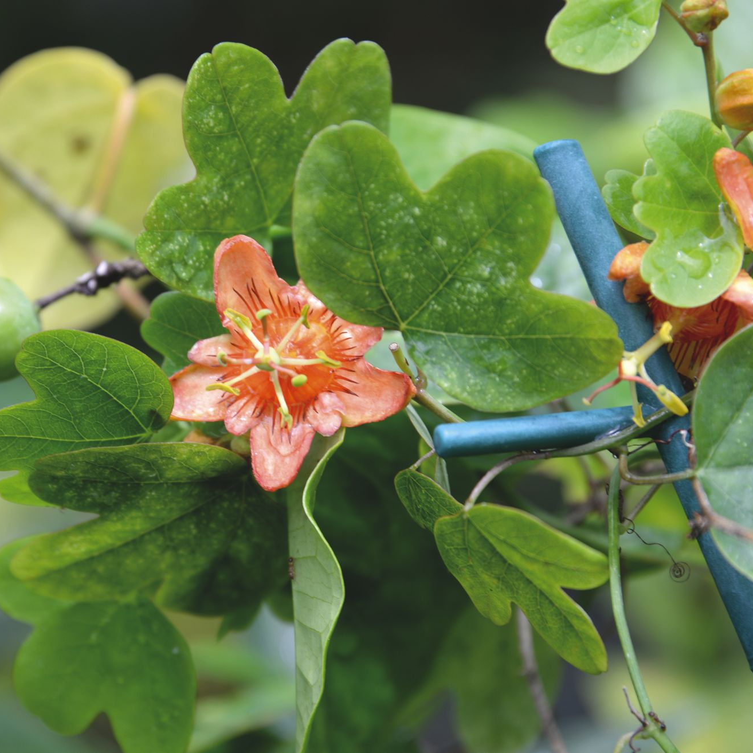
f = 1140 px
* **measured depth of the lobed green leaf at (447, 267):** 23.7 centimeters
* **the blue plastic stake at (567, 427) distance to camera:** 23.5 centimeters
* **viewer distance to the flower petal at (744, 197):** 23.8 centimeters
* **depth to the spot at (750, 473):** 23.0 centimeters
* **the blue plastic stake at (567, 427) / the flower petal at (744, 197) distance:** 6.1 centimeters
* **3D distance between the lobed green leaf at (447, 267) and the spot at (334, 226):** 2.5 centimeters
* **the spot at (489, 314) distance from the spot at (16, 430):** 10.4 centimeters
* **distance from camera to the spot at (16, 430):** 24.7 centimeters
